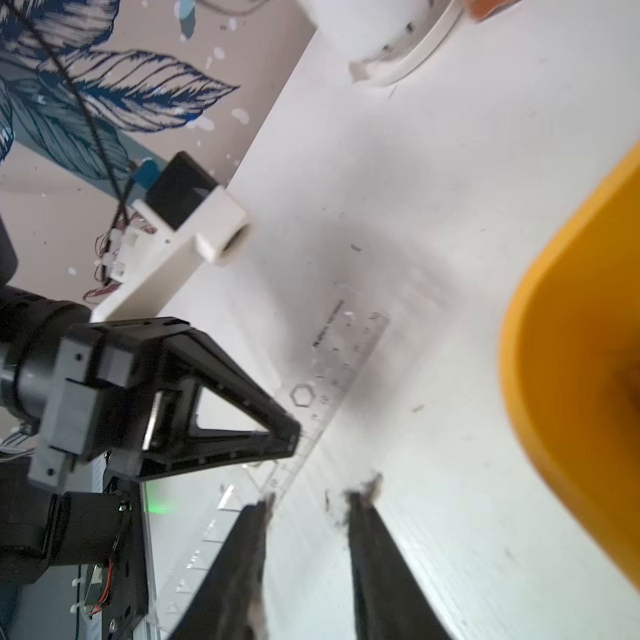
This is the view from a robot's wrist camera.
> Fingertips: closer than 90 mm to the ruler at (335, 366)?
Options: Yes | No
No
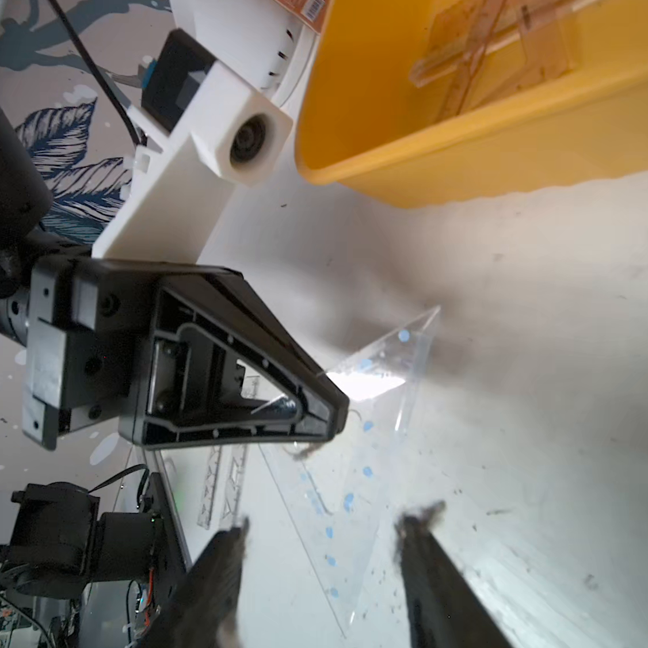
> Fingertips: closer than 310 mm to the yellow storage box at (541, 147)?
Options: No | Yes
Yes
